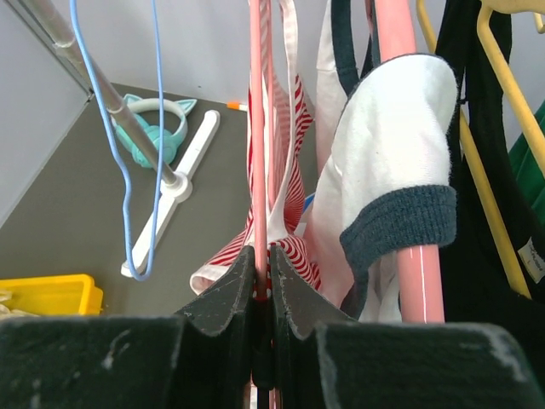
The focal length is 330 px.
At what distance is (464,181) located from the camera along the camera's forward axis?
25.2 cm

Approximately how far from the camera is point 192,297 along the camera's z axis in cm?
56.8

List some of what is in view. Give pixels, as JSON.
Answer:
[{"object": "thick pink hanger", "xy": [410, 264]}]

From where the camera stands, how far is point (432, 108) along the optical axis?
0.095 metres

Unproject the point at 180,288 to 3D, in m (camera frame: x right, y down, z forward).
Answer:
(-0.159, 0.140, 0.578)

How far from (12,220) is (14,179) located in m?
0.127

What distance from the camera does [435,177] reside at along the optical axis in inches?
3.52

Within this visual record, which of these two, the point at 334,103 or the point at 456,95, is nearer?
the point at 456,95

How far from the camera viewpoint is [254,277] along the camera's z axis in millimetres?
107

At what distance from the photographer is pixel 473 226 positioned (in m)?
0.239

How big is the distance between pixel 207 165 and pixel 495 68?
55.6 cm

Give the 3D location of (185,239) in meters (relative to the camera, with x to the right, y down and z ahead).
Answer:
(-0.161, 0.060, 0.616)

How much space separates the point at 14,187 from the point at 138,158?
36.4 cm

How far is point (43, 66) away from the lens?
75.0 centimetres

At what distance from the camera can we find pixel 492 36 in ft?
0.636

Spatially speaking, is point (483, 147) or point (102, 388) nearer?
point (102, 388)

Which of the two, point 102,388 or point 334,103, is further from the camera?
point 334,103

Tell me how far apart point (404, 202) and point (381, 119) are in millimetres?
26
